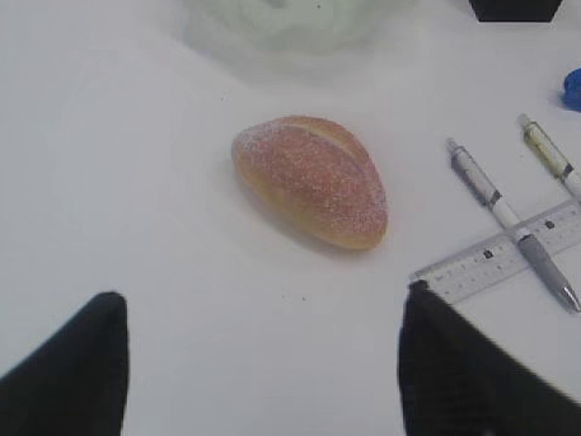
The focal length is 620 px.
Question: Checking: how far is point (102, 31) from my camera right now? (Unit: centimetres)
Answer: Estimated at 50.6 cm.

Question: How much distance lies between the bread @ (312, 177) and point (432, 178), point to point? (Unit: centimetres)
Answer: That's roughly 12.5 cm.

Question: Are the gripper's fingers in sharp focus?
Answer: No, the dark gripper fingers at the bottom are blurry.

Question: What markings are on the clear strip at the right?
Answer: measurement lines and numbers

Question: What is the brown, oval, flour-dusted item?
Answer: bread

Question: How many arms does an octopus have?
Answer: eight arms

